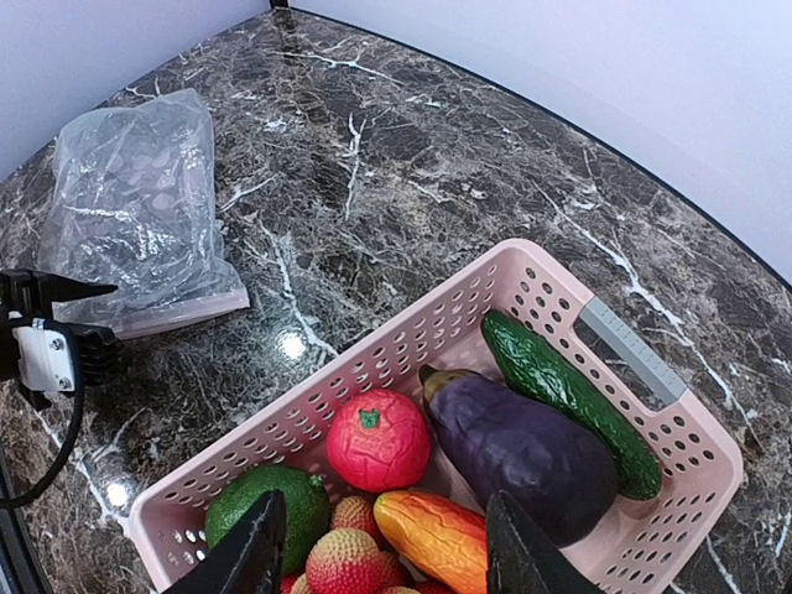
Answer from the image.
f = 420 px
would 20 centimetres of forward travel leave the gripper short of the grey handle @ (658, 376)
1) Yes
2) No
2)
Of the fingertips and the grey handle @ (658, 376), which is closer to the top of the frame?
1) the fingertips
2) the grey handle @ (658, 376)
2)
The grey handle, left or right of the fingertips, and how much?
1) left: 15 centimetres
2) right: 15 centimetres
2)
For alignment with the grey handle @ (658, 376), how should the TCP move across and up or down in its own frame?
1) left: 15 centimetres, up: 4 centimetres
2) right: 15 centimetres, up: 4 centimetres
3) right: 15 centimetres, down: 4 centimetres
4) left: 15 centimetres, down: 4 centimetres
3)
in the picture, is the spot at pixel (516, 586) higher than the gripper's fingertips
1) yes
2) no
2)
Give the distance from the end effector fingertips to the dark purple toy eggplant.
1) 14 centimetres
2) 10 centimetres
1)
